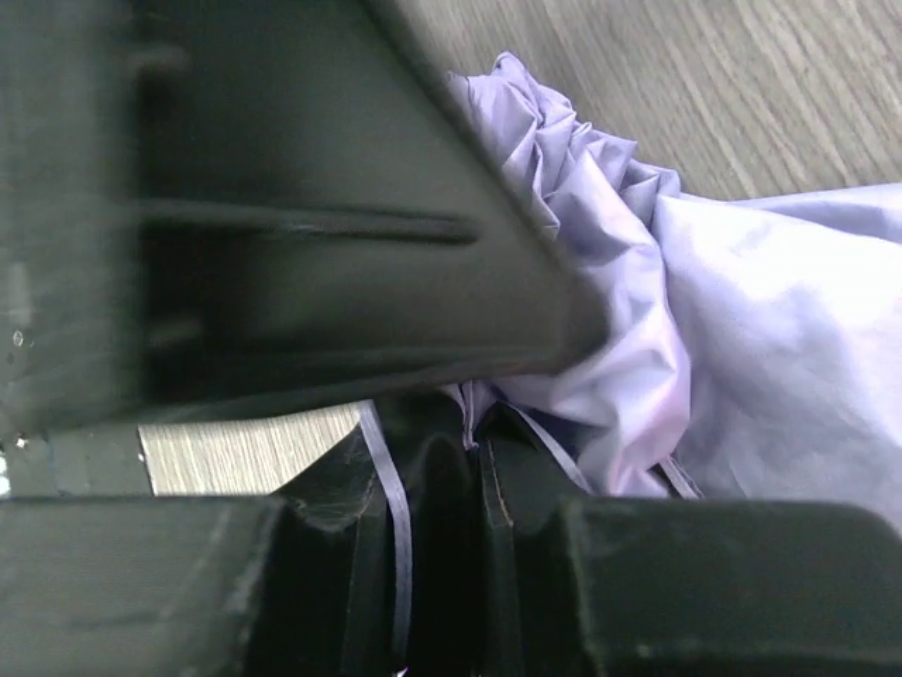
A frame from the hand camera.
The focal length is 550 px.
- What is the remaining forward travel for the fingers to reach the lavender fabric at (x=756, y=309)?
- roughly 0.9 cm
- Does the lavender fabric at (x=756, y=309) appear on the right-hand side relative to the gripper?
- yes
